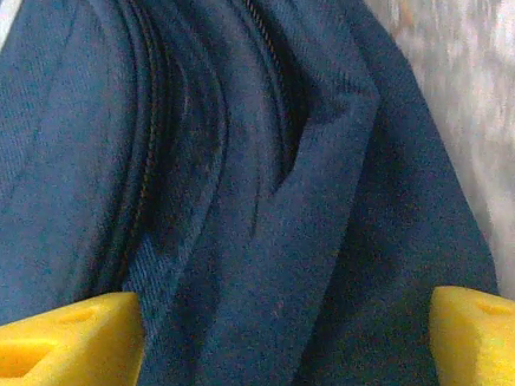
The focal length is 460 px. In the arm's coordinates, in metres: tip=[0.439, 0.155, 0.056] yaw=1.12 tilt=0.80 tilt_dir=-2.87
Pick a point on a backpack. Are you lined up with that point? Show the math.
Backpack: pixel (158, 104)
Going straight down, the gripper lands at: (291, 309)
Error right in the picture ≈ -0.047 m
Error up in the picture ≈ 0.049 m
Picture right, in the arm's axes = (cos(yaw), sin(yaw)) = (cos(1.12), sin(1.12)) = (0.436, 0.900)
Picture up, in the arm's axes = (-sin(yaw), cos(yaw)) = (-0.900, 0.436)
Move = error right × picture right + error up × picture up = -0.047 × (0.436, 0.900) + 0.049 × (-0.900, 0.436) = (-0.065, -0.021) m
Target = tip + move = (0.439, 0.155) + (-0.065, -0.021) = (0.374, 0.134) m
Distance to move = √((-0.065)² + (-0.021)²) = 0.068 m
Lined up (within 0.02 m)? 0.068 ≥ 0.02, so no
